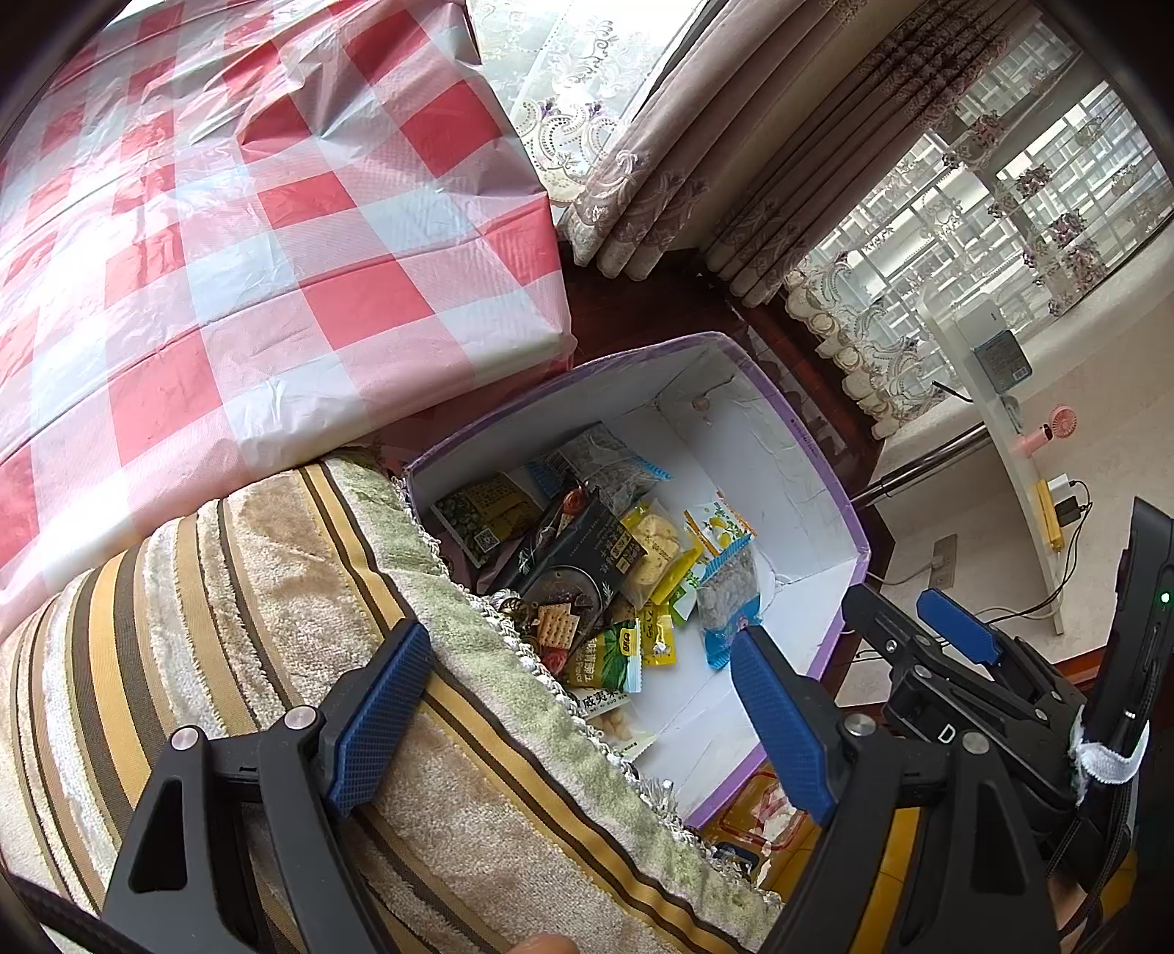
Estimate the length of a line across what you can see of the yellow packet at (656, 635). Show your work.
Physical size ≈ 4.8 cm
Endpoints: (655, 604), (658, 666)
Size in pixels = sqrt((658 - 655)^2 + (666 - 604)^2) = 62 px
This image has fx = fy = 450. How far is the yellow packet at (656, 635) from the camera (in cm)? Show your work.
Distance = focal length * physical size / size in pixels = 450 * 4.8 / 62 = 34.8 cm
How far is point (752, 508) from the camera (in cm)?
42.5
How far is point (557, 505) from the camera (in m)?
0.305
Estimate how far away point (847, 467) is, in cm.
156.0
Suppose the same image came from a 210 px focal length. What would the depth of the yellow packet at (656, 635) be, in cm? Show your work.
Distance = focal length * physical size / size in pixels = 210 * 4.8 / 62 = 16.3 cm
